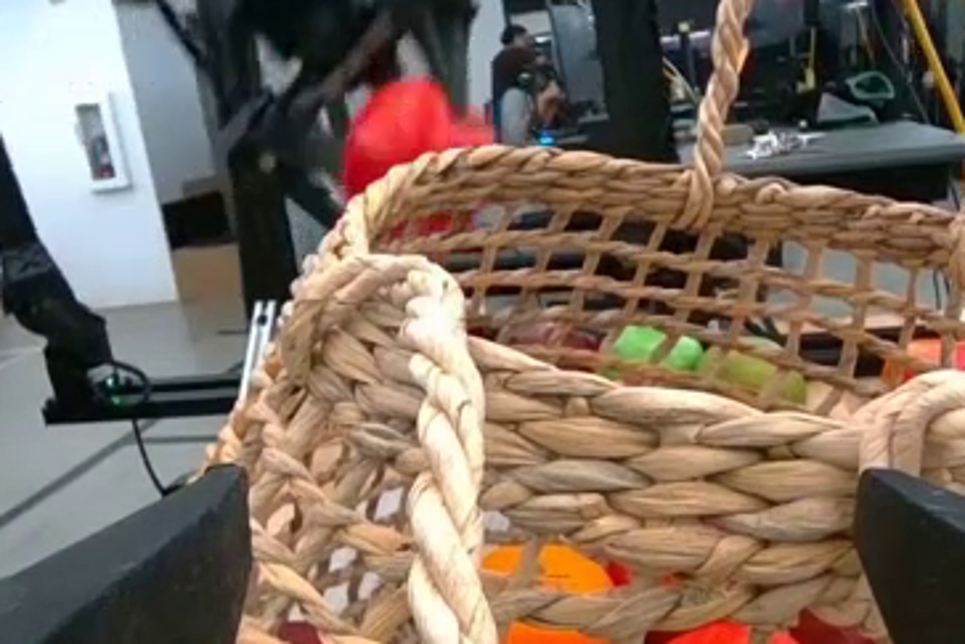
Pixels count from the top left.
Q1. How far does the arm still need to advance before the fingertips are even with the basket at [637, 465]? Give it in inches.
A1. 1.5 in

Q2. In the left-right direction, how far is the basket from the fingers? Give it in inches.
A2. 0.6 in to the right

